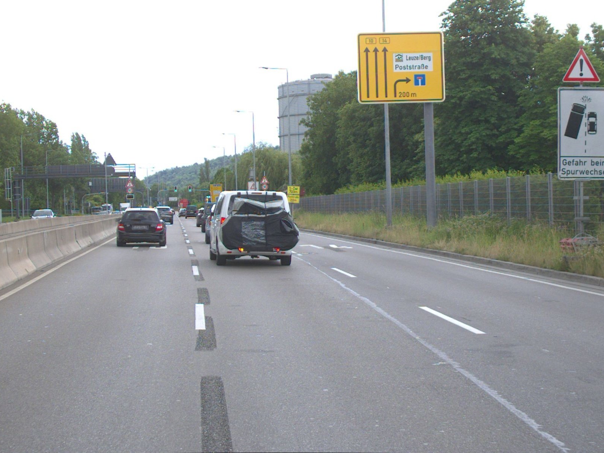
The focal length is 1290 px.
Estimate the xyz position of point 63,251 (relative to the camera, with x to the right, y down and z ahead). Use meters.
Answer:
(-6.08, 0.63, 32.92)

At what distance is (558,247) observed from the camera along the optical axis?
102ft

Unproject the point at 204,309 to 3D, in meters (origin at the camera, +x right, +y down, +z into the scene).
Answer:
(-1.41, 1.19, 18.72)

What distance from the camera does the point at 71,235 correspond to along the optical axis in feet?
121

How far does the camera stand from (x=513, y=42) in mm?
74566

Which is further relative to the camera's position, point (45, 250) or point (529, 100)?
point (529, 100)

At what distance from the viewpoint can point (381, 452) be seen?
8057 millimetres

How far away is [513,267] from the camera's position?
30205 mm

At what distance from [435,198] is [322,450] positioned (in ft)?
156

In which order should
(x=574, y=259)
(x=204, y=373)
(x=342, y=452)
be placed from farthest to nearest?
1. (x=574, y=259)
2. (x=204, y=373)
3. (x=342, y=452)

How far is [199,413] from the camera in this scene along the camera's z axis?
952 cm

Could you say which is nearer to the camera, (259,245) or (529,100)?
(259,245)

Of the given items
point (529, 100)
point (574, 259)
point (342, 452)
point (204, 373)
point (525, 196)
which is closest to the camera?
point (342, 452)

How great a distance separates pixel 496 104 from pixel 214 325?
194ft

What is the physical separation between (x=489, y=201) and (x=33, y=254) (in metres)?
20.8

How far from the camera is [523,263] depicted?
2955cm

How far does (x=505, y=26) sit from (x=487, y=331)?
6032 centimetres

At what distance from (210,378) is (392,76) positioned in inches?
1401

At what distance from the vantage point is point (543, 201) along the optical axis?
120ft

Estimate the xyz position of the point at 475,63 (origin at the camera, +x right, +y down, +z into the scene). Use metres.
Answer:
(9.82, -9.16, 73.41)

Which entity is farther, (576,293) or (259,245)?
(259,245)

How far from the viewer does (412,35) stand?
46142mm

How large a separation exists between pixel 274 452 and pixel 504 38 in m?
69.5
